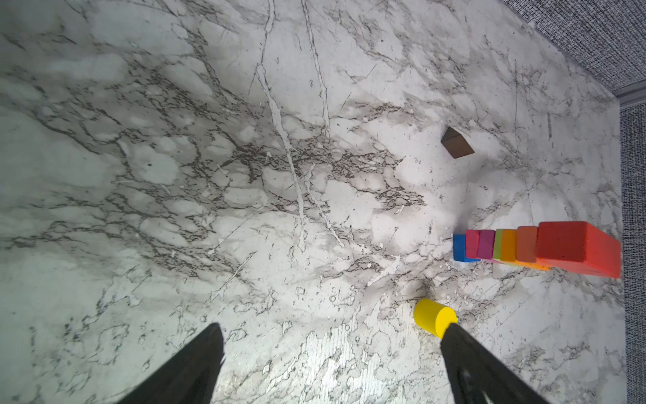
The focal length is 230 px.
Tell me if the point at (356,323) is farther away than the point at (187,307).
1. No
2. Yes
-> 2. Yes
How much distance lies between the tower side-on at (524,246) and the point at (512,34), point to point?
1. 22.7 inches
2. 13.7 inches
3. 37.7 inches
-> 2. 13.7 inches
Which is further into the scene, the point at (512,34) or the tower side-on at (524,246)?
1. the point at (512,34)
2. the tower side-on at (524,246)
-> 1. the point at (512,34)
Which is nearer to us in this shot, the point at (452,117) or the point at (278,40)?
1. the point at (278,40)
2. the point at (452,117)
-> 1. the point at (278,40)
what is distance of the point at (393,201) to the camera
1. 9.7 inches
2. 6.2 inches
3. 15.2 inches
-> 1. 9.7 inches
